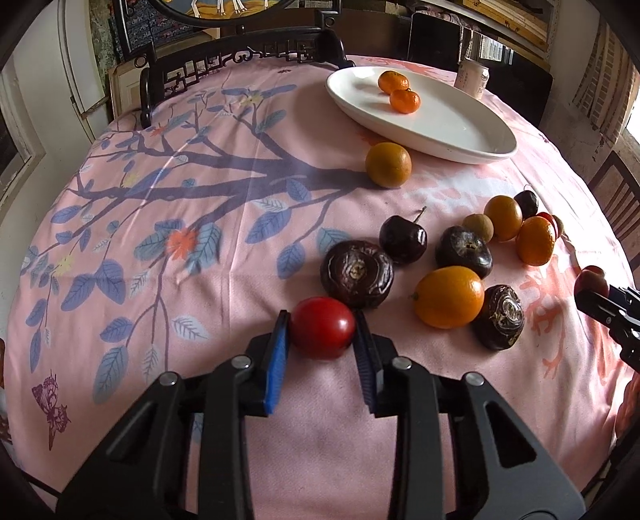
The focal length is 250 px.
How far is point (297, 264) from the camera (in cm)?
14.7
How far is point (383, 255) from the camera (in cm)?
13.3
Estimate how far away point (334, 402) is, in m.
0.106
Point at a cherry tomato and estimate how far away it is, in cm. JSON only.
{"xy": [322, 327], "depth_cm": 10.2}
